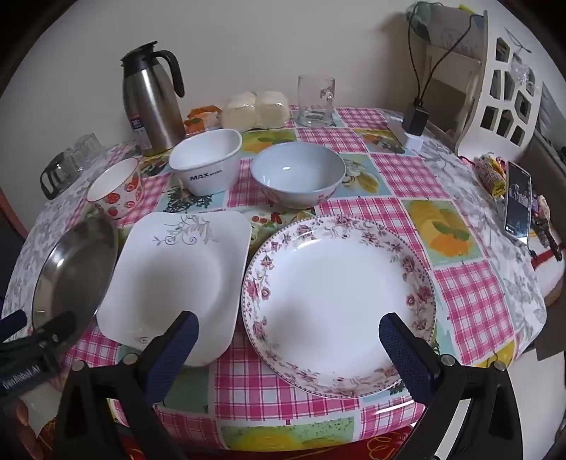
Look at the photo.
Depth-wise, the surface at <277, 62> exceeds the surface at <192, 325> by 348mm.
